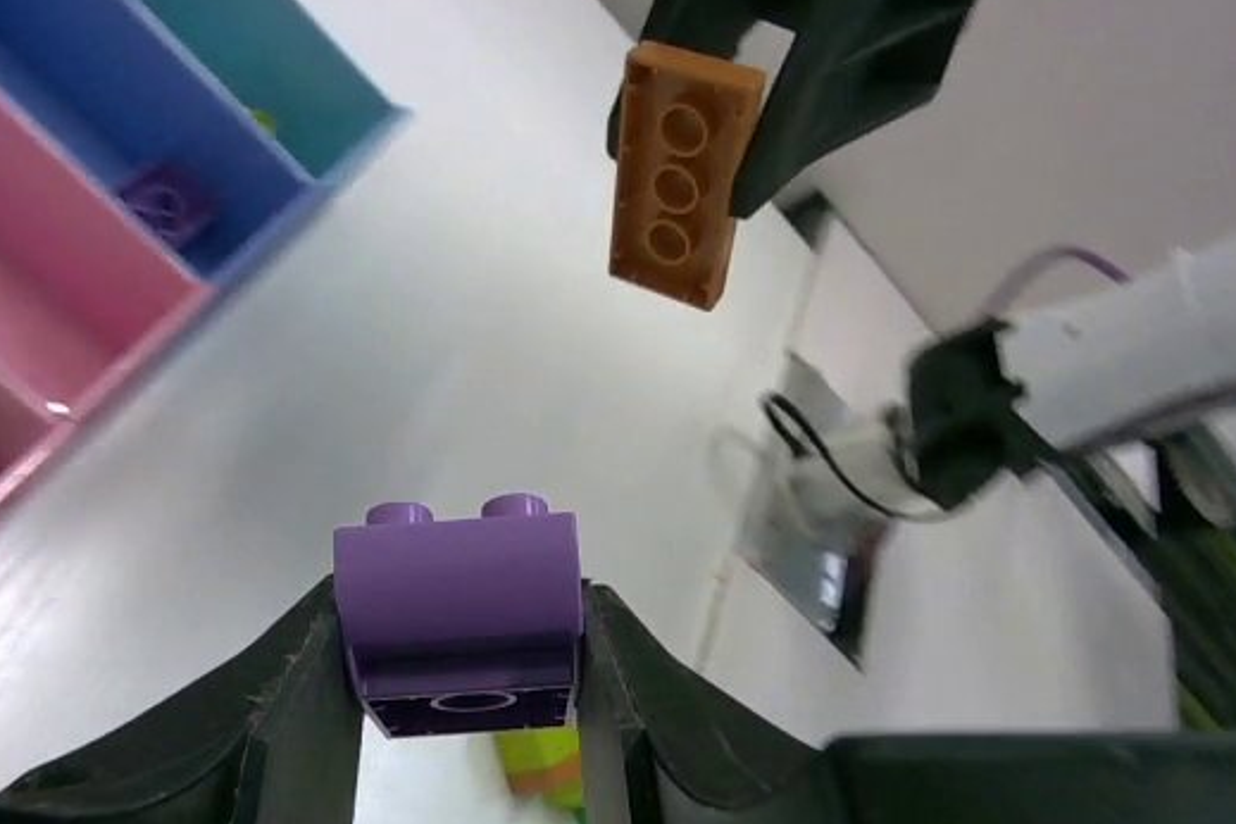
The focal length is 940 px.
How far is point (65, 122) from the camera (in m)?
0.389
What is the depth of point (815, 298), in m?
0.748
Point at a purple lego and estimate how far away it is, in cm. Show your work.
Pixel: (163, 196)
Endpoints: (142, 174), (201, 233)
Size in the image = sqrt((201 - 142)^2 + (233 - 174)^2) = 83 px
Real size ≈ 3.4 cm
Distance from the camera = focal length * real size / size in the image = 940 * 3.4 / 83 = 38.5 cm
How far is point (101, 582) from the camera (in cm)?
34.0
